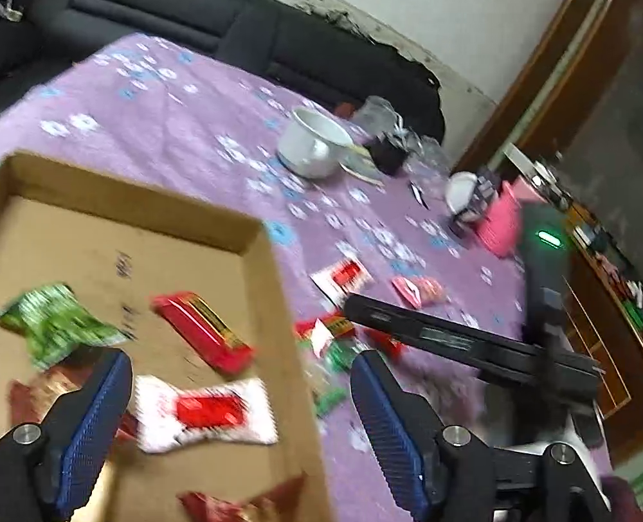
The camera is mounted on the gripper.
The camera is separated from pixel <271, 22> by 1.30 m.
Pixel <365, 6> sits 1.50 m from the camera.
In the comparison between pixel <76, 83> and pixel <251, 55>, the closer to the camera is pixel <76, 83>.
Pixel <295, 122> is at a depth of 0.45 m.
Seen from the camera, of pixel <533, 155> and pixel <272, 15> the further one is pixel <533, 155>.
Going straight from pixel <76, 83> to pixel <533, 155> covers 1.70 m.
